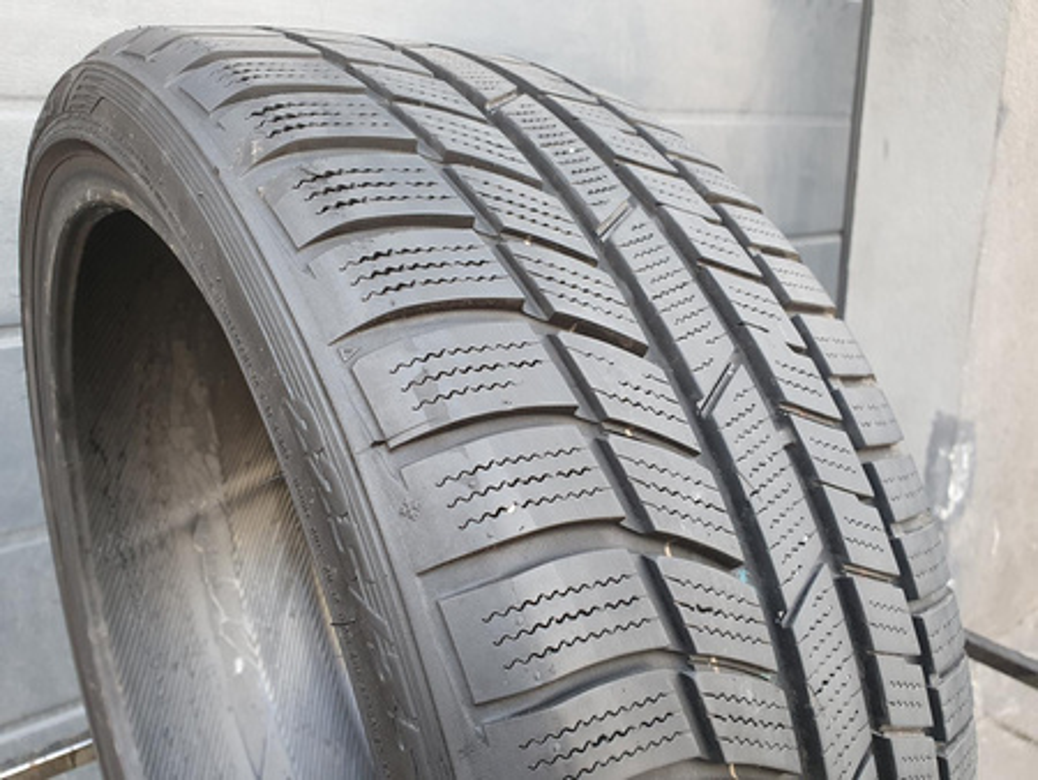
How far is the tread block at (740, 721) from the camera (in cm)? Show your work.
Endpoints: (695, 671), (799, 772)
True size ≈ 3.8 cm
Apparent size = √((799 − 695)² + (772 − 671)²) = 145 px
Focal length ≈ 780 px
Distance = focal length × true size ÷ apparent size = 780 × 3.8 ÷ 145 = 20.4 cm
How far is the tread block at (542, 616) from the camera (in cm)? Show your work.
Endpoints: (456, 655), (651, 595)
True size ≈ 4.8 cm
Apparent size = √((651 − 456)² + (655 − 595)²) = 204 px
Distance = focal length × true size ÷ apparent size = 780 × 4.8 ÷ 204 = 18.4 cm
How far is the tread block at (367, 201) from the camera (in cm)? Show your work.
Endpoints: (270, 209), (446, 181)
True size ≈ 5.0 cm
Apparent size = √((446 − 270)² + (209 − 181)²) = 178 px
Distance = focal length × true size ÷ apparent size = 780 × 5.0 ÷ 178 = 21.9 cm
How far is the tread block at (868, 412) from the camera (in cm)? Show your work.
Endpoints: (857, 383), (882, 447)
True size ≈ 2.5 cm
Apparent size = √((882 − 857)² + (447 − 383)²) = 69 px
Distance = focal length × true size ÷ apparent size = 780 × 2.5 ÷ 69 = 28.3 cm
